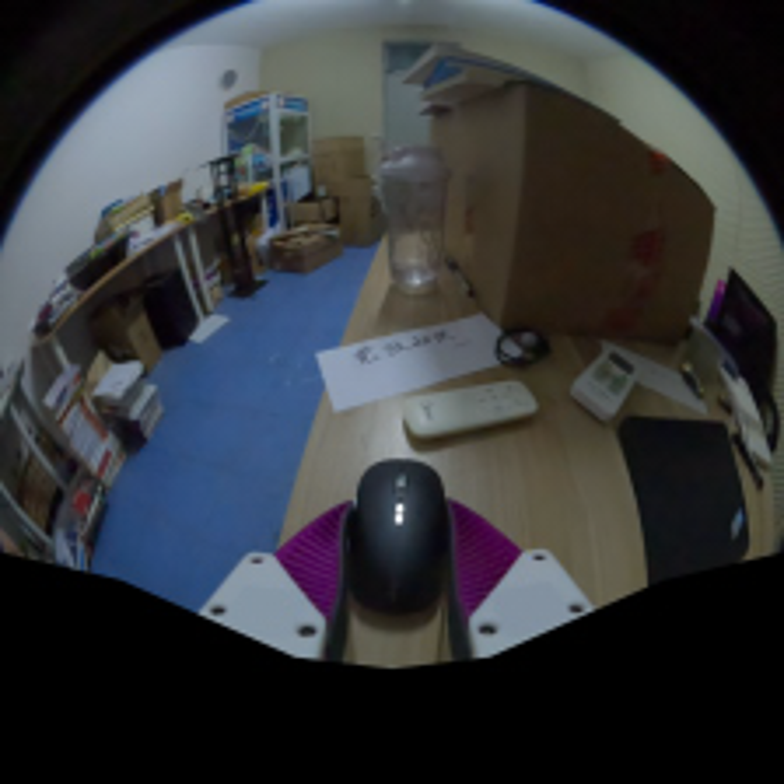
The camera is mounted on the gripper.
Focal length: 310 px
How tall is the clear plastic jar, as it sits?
About 20 centimetres
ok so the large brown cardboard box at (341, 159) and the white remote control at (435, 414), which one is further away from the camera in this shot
The large brown cardboard box
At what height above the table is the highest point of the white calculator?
About 2 centimetres
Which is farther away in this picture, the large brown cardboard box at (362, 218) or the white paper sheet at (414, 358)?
The large brown cardboard box
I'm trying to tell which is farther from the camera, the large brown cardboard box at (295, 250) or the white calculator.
The large brown cardboard box
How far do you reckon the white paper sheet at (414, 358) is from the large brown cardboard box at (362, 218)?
About 284 centimetres
